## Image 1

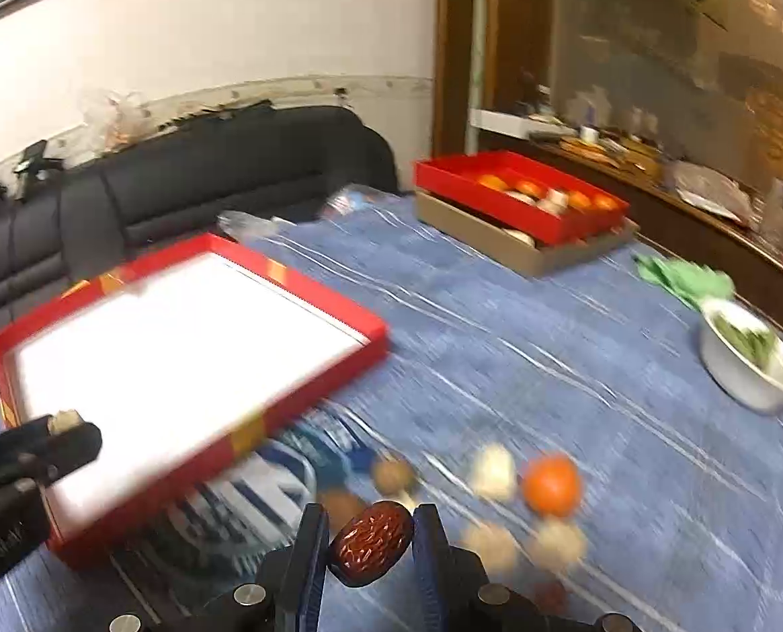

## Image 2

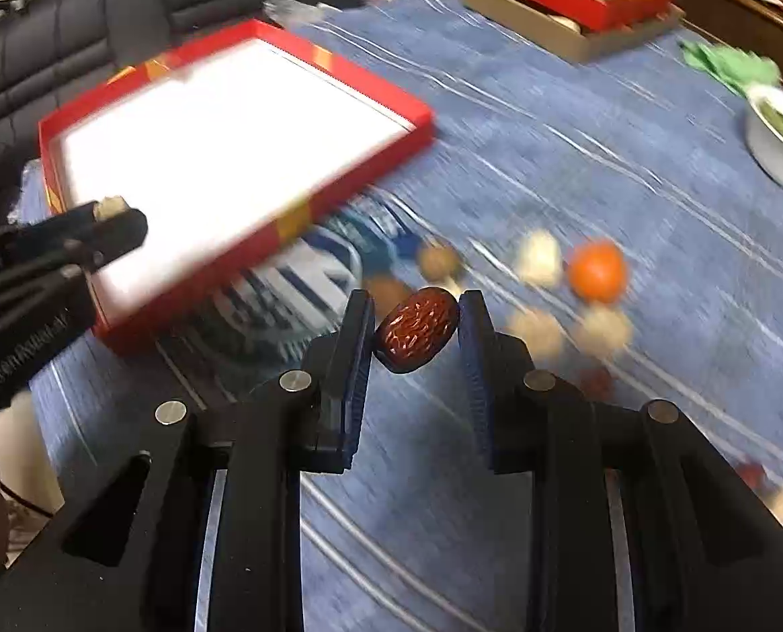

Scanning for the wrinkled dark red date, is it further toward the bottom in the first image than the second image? yes
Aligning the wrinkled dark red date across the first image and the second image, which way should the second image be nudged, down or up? down
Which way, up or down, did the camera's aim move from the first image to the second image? down
